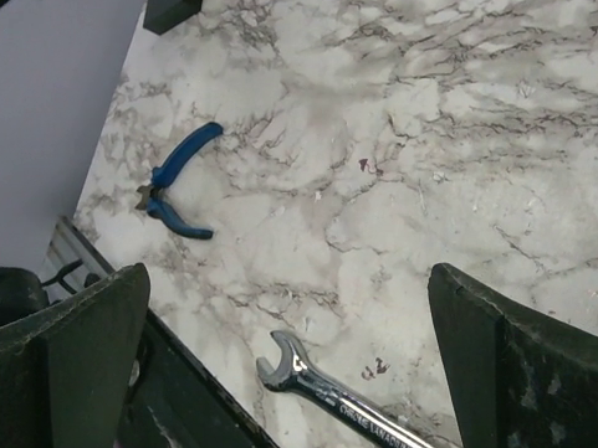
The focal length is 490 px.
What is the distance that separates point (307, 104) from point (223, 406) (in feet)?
0.84

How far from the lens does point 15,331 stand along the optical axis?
9.5 centimetres

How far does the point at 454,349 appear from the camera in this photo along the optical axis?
0.406 ft

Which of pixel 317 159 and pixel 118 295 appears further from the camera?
pixel 317 159

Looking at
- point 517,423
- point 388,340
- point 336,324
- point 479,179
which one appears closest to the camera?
point 517,423

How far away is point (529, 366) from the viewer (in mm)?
83

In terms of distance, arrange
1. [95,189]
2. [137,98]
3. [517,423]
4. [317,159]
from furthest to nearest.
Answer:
[95,189]
[137,98]
[317,159]
[517,423]

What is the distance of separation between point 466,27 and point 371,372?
225mm

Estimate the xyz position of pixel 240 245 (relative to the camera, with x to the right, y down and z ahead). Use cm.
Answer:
(-5.0, 1.8, 42.4)

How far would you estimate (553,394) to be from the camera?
0.07m

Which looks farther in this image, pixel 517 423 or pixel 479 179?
pixel 479 179

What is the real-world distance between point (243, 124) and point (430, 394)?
293 millimetres

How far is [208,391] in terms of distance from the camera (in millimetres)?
418

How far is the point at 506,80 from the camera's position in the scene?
0.27 m

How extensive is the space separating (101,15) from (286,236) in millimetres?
541

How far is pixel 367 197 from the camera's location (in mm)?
332

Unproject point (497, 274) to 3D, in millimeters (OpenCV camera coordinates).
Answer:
(106, 27, 258)

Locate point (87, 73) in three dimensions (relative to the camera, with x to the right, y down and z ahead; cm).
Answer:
(-31.9, -22.7, 72.9)

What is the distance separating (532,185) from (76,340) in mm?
231

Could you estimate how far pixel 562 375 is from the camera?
72 mm

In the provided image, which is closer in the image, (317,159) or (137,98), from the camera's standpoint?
(317,159)

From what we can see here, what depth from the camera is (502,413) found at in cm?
9.4
